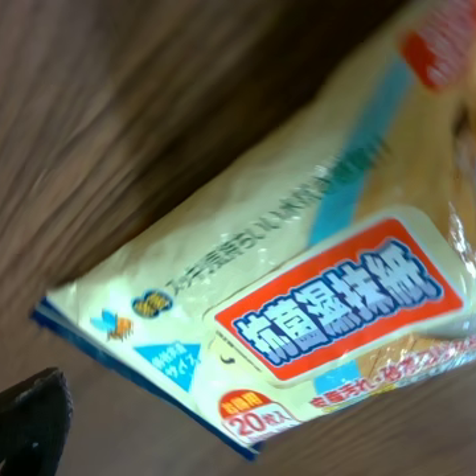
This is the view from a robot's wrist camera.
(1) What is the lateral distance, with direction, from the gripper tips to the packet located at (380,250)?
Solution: 1.3 in right
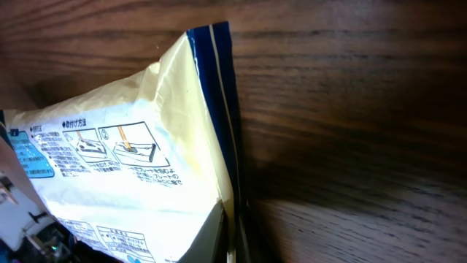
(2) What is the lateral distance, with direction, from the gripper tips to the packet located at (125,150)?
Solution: 1.8 in left
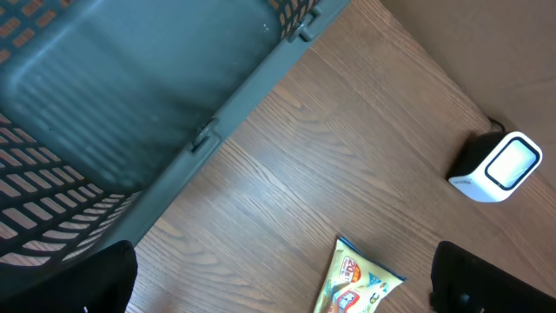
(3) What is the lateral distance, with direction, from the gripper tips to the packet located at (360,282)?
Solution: 5.4 in right
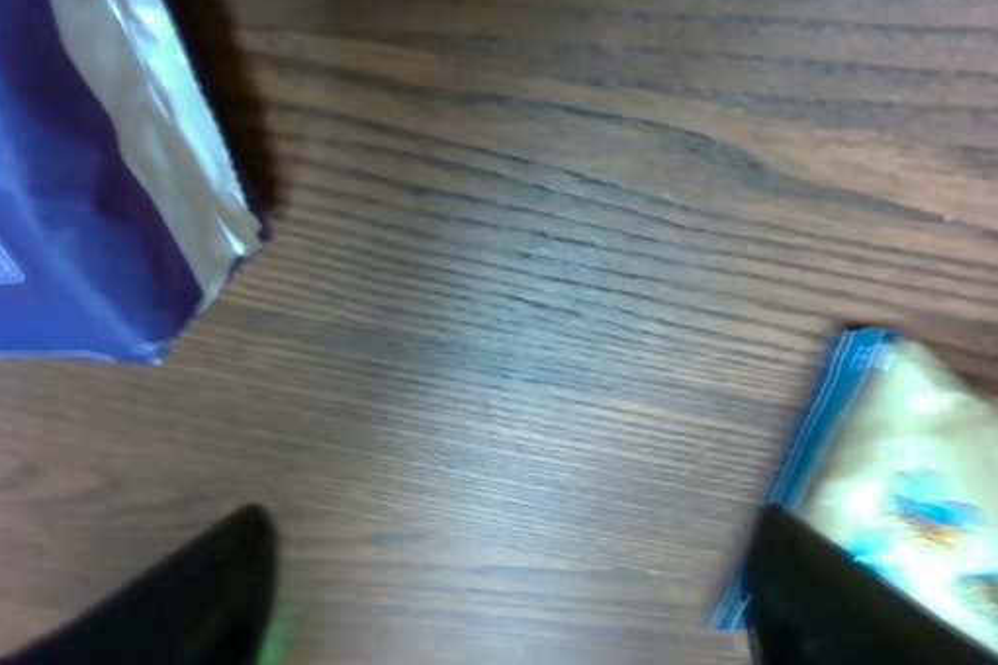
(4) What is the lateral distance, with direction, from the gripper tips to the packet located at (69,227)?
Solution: 2.5 in left
